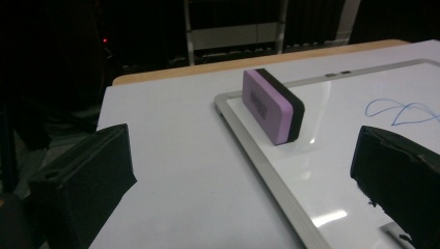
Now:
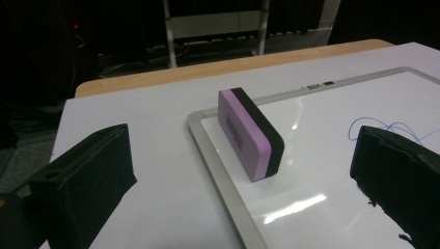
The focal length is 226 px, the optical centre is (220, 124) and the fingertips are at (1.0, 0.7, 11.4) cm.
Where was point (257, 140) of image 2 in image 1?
[280, 102]
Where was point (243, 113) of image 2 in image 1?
[267, 85]
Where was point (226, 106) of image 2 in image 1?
[251, 82]
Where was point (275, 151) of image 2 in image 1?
[296, 113]
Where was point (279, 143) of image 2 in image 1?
[300, 106]
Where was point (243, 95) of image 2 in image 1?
[266, 74]
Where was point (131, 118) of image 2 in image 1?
[162, 102]
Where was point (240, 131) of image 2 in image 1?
[264, 100]
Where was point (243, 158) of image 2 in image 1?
[266, 125]
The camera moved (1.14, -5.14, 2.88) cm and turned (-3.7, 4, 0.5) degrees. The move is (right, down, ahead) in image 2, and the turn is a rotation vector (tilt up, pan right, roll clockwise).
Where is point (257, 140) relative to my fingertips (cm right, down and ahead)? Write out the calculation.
In image 1: (280, 102)
Lens distortion: small
Without the rotation = (280, 102) rotated by (3.7, -4, -0.5) degrees = (264, 87)
Shift in y = 87 − 140 = -53 px
Pixels from centre = 87 − 124 = -37 px
Depth = (focal length × move down − pixels from centre × move ahead) / shift = (226 × (-5.14) − (-37) × 2.88) / (-53) = (-1161.64 − (-106.56)) / (-53) = -1055.08 / (-53) = 19.9 cm
Right of the camera = (x − centre x) × depth / focal length = (257 − 220) × 19.9 / 226 = 3.3 cm
Down from the camera = (y − centre y) × depth / focal length = (140 − 124) × 19.9 / 226 = 1.4 cm
Offset = (right, down, depth) − fingertips = (3.3, 1.4, 19.9) − (1.0, 0.7, 11.4) = (2.3, 0.7, 8.5) cm
Between the fingers? no
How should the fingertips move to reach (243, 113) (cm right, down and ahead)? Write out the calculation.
In image 1: (267, 85)
Lens distortion: small
Without the rotation = (267, 85) rotated by (3.7, -4, -0.5) degrees = (251, 70)
Shift in y = 70 − 113 = -43 px
Pixels from centre = 70 − 124 = -54 px
Depth = (focal length × move down − pixels from centre × move ahead) / shift = (226 × (-5.14) − (-54) × 2.88) / (-43) = (-1161.64 − (-155.52)) / (-43) = -1006.12 / (-43) = 23.4 cm
Right of the camera = (x − centre x) × depth / focal length = (243 − 220) × 23.4 / 226 = 2.4 cm
Down from the camera = (y − centre y) × depth / focal length = (113 − 124) × 23.4 / 226 = -1.1 cm
Offset = (right, down, depth) − fingertips = (2.4, -1.1, 23.4) − (1.0, 0.7, 11.4) = (1.4, -1.8, 12.0) cm
Between the fingers? no
